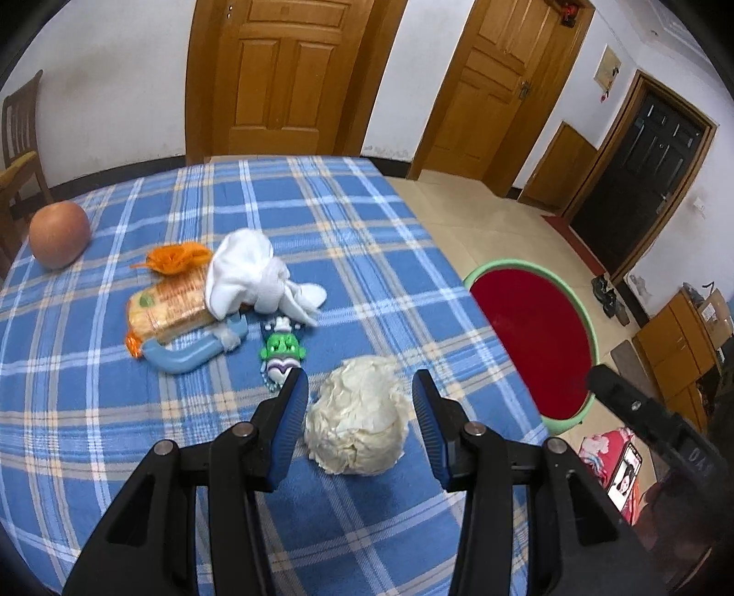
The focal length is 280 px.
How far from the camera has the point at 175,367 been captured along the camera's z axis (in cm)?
14.5

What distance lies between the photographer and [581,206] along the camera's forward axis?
214.4cm

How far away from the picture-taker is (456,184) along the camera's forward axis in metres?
1.910

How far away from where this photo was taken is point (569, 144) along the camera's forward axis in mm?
1648

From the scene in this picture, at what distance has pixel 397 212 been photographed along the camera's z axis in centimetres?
32.3

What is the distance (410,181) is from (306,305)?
1754mm

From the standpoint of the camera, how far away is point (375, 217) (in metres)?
0.306

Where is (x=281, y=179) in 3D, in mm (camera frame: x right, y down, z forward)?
(-101, -154, 315)

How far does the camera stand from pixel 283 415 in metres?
0.087

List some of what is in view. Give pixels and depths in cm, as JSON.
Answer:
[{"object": "blue-checked tabletop", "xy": [138, 413], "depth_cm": 12.7}]

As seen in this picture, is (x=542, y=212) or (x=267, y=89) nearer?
(x=267, y=89)

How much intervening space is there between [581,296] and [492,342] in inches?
71.81

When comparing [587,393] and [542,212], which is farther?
[542,212]

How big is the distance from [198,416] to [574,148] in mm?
2864

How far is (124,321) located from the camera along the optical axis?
0.159 meters

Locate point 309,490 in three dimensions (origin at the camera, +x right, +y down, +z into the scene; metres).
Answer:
(-0.031, 0.106, 0.133)

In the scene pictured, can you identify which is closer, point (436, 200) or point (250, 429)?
point (250, 429)

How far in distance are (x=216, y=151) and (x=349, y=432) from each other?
5.960ft
